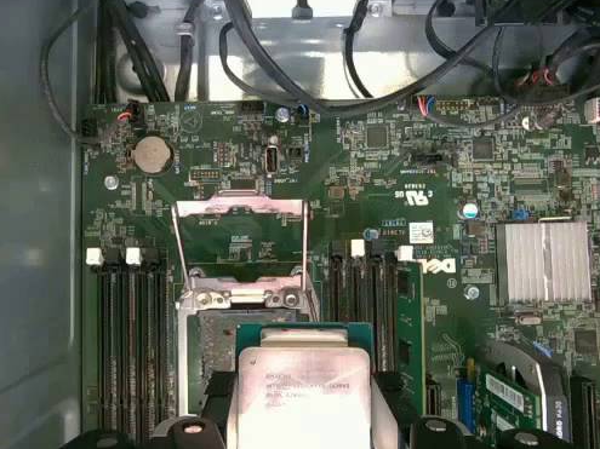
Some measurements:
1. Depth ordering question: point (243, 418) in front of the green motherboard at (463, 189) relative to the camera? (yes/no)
Yes.
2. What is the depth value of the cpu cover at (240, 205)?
26.1 centimeters.
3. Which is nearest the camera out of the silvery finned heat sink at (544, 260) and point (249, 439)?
Point (249, 439).
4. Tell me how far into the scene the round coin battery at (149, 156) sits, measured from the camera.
25.4 centimeters.
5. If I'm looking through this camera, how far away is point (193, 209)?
26.0 centimeters.
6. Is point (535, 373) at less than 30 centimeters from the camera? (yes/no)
Yes.
